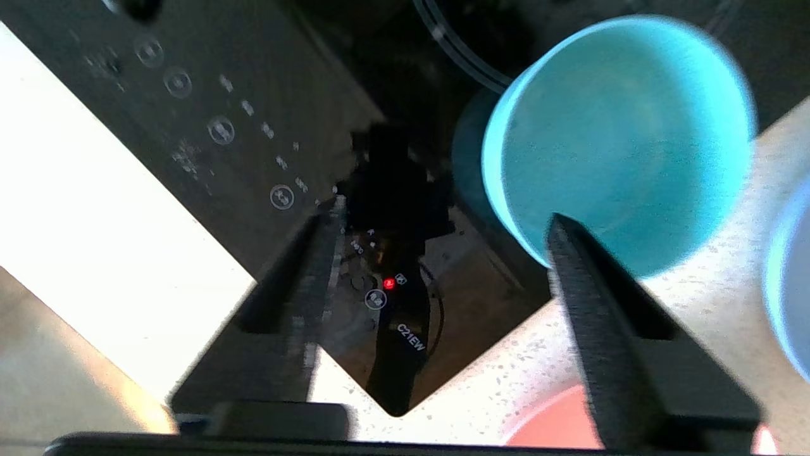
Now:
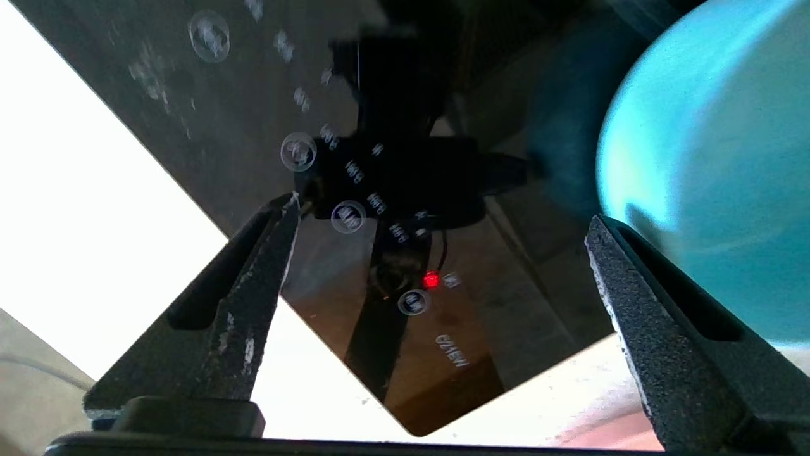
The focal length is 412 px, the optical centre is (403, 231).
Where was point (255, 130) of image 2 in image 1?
[252, 185]
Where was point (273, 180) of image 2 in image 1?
[266, 218]
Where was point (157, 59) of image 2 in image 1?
[189, 147]
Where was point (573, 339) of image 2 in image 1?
[506, 319]
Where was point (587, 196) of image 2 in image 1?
[489, 206]
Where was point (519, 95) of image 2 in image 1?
[426, 143]
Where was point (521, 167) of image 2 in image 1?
[436, 191]
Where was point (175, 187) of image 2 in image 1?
[202, 229]
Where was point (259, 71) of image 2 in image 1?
[253, 147]
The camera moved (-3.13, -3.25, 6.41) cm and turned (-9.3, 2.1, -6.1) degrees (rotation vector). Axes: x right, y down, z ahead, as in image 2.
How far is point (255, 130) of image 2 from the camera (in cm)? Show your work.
Same point in image 1: (252, 185)
Lens distortion: small
With the camera's turn undone = (252, 185) rotated by (9.3, -2.1, 6.1) degrees = (239, 97)
Disparity in y = 97 - 130 = -33 px
Pixels from centre = 97 - 231 = -134 px
Depth = (focal length · move down - pixels from centre · move ahead) / disparity = (412 · (-3.25) - (-134) · 6.41) / (-33) = (-1339 - (-858.94)) / (-33) = -480.06 / (-33) = 14.5 cm
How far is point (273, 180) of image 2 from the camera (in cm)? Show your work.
Same point in image 1: (266, 218)
Lens distortion: small
With the camera's turn undone = (266, 218) rotated by (9.3, -2.1, 6.1) degrees = (252, 134)
Disparity in y = 134 - 180 = -46 px
Pixels from centre = 134 - 231 = -97 px
Depth = (focal length · move down - pixels from centre · move ahead) / disparity = (412 · (-3.25) - (-97) · 6.41) / (-46) = (-1339 - (-621.77)) / (-46) = -717.23 / (-46) = 15.6 cm
